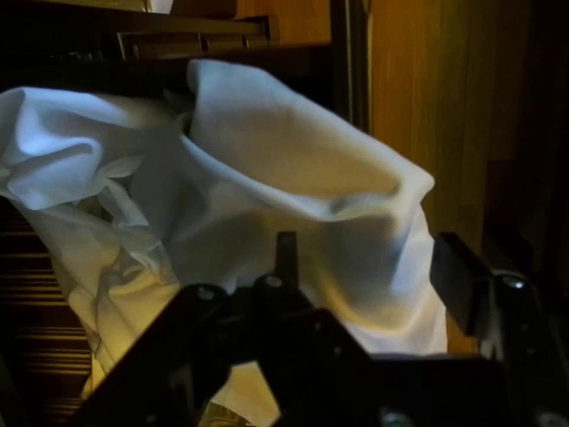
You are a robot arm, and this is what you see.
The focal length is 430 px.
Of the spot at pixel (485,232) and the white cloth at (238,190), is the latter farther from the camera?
No
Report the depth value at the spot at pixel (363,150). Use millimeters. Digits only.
162
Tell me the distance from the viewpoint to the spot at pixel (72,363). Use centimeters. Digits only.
47.7
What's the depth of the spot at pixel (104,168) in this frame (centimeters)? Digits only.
22.6
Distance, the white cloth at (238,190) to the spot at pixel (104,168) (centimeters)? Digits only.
9.3
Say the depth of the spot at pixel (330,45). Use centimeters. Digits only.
16.6
